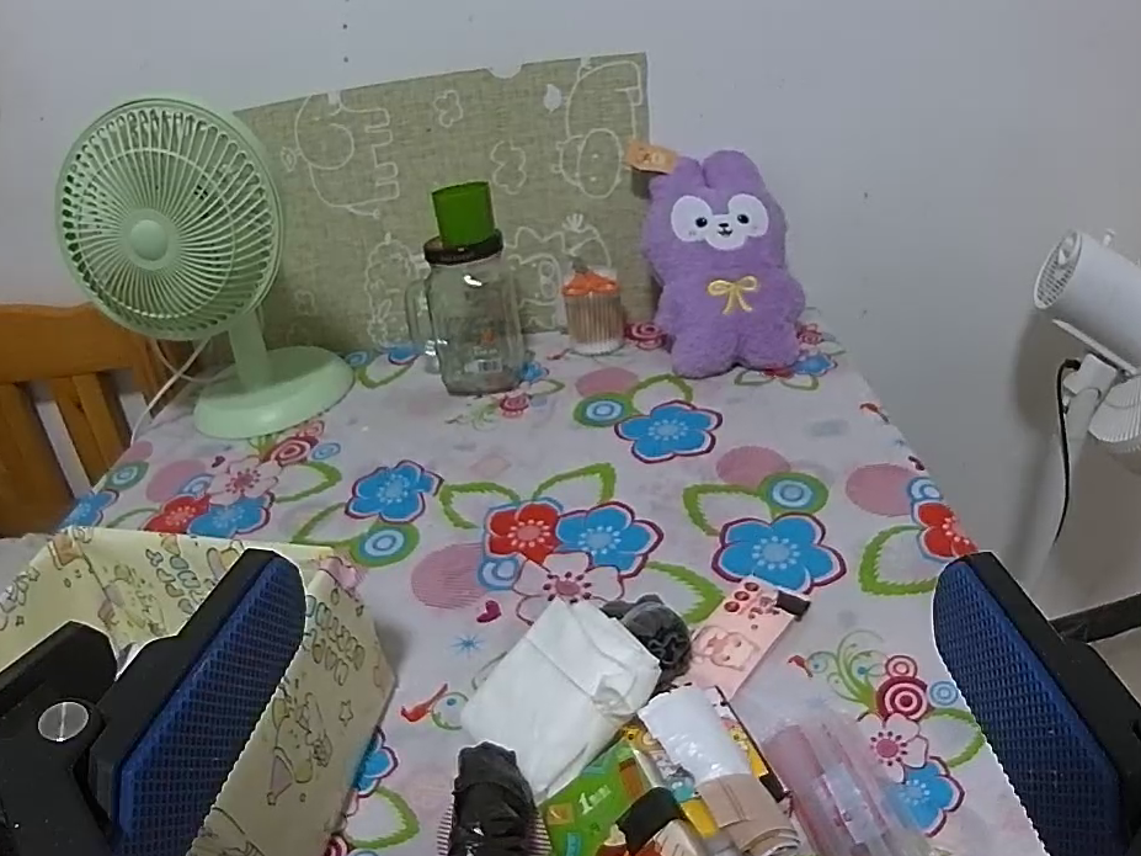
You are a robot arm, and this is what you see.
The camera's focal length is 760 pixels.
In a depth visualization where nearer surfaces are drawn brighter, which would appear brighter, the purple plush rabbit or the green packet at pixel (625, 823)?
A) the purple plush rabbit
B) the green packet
B) the green packet
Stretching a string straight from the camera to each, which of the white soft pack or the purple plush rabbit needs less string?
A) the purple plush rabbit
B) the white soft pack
B) the white soft pack
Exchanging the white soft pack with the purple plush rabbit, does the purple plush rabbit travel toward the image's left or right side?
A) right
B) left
B) left
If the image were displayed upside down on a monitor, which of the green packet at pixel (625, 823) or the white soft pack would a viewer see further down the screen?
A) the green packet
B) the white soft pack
B) the white soft pack
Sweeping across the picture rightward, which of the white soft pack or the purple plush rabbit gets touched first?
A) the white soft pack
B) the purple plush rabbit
A) the white soft pack
